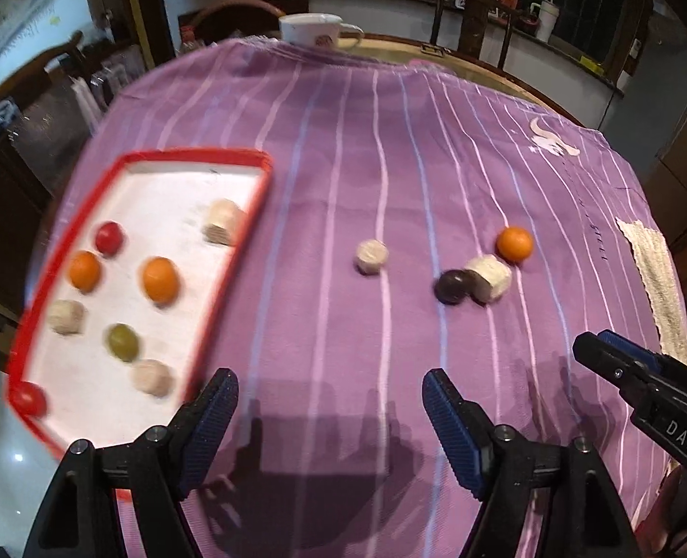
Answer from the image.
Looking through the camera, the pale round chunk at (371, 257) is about 21 centimetres away.
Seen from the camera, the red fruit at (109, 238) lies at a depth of 20 centimetres.
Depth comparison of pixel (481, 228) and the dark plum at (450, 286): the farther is pixel (481, 228).
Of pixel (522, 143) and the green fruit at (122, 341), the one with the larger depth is pixel (522, 143).
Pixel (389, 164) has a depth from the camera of 29 centimetres.
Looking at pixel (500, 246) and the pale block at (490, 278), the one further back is pixel (500, 246).
